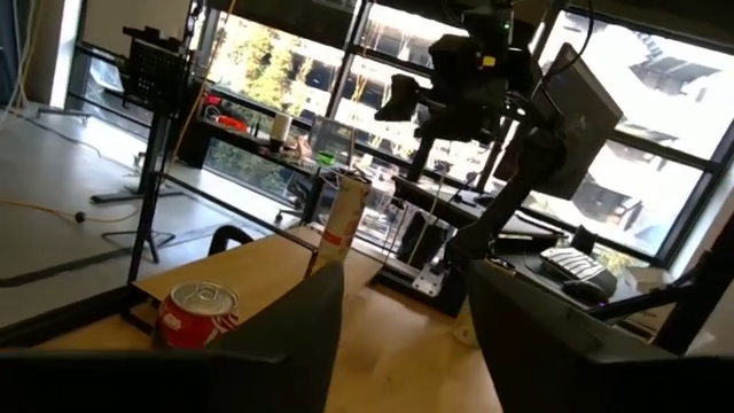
Q1. distance camera the surface at (177, 236)
Round it. Write numbers in words.
A1. two hundred sixty-three centimetres

Q2. Camera-to-surface at (350, 379) range? Round it. Write numbers in words.
A2. forty-six centimetres

Q3. Measure how much further back the surface at (43, 164) is relative to the surface at (607, 100). Round it. Write numbers in words.
A3. one hundred sixty-three centimetres

Q4. Calculate the distance from the surface at (29, 138) to the surface at (43, 164). Round it. Write numbers in words.
A4. seventy centimetres

Q5. Estimate the distance between the camera and the surface at (29, 138). Round it. Write numbers in words.
A5. three hundred twenty-seven centimetres

Q6. Please report the distance between the lens and the surface at (314, 305). Round it. Write numbers in words.
A6. eight centimetres

Q7. Distance of the surface at (408, 382) from the lens? Round it. Write numbers in words.
A7. forty-nine centimetres

